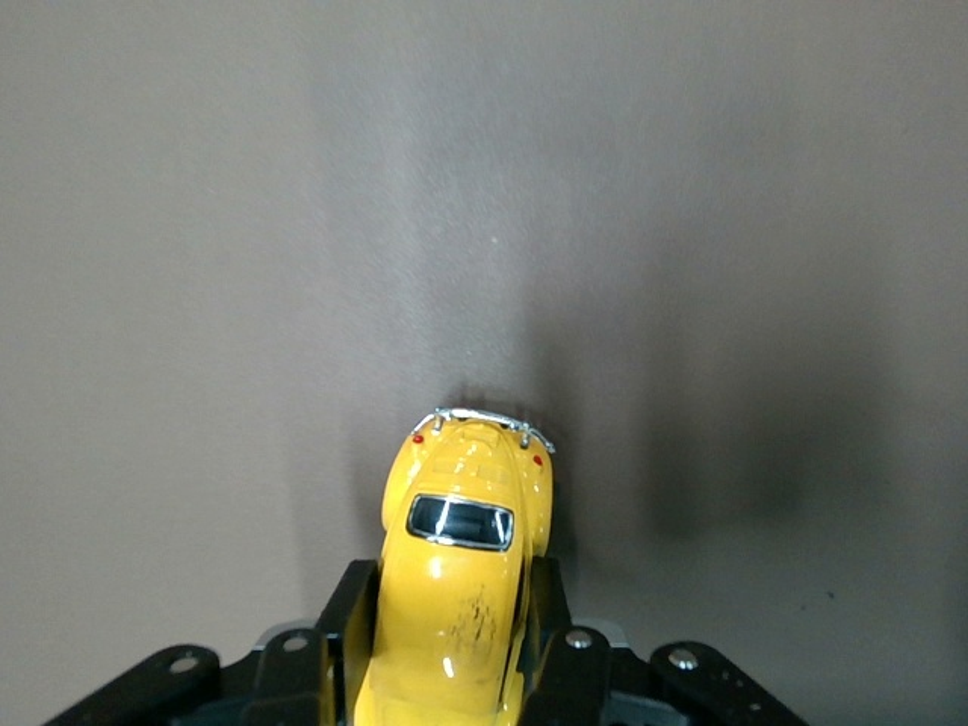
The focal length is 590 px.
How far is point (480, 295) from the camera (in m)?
0.176
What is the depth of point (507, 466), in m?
0.154
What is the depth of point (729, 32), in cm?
16.0
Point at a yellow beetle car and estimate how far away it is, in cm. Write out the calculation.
Location: (469, 483)
Edge pixels: (381, 562), (528, 581)
Apparent span = sqrt((528 - 381)^2 + (581 - 562)^2) = 148 px
Physical span: about 3.7 cm
Depth = focal length * physical span / apparent span = 590 * 3.7 / 148 = 14.8 cm
